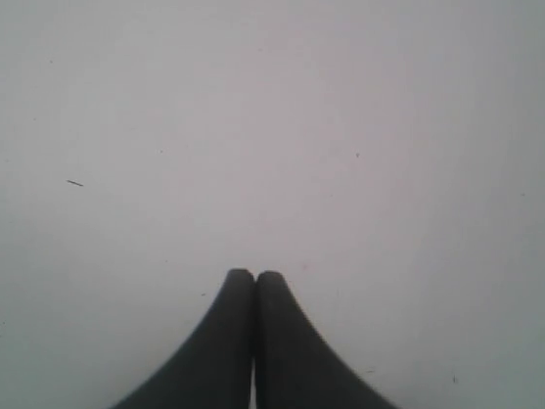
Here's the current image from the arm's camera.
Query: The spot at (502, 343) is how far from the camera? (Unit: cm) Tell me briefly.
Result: About 28.3 cm.
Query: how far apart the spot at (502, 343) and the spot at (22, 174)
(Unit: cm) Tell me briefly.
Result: Estimated: 28.4 cm.
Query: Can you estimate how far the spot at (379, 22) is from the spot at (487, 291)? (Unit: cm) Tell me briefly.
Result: Straight line: 19.0 cm.
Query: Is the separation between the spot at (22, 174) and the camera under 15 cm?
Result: No.
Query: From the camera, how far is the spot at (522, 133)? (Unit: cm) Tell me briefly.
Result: Roughly 32.9 cm from the viewpoint.
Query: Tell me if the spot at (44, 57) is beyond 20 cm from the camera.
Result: Yes.
